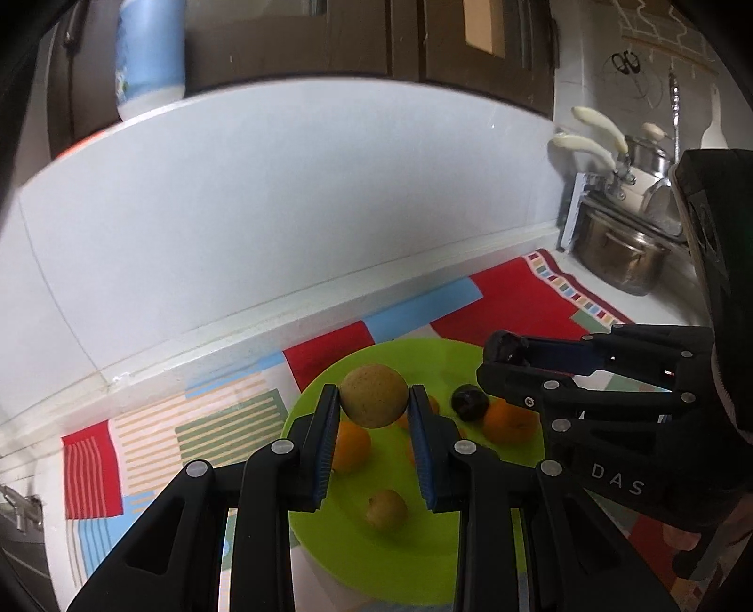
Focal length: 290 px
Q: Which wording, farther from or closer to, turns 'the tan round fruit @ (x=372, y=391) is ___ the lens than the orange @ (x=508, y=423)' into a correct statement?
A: Closer to
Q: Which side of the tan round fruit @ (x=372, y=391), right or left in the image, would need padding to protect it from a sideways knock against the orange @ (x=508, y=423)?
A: Right
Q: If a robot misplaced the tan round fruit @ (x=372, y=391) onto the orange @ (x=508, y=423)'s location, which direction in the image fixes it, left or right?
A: Left
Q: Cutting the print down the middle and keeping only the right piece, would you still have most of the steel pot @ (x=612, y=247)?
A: Yes
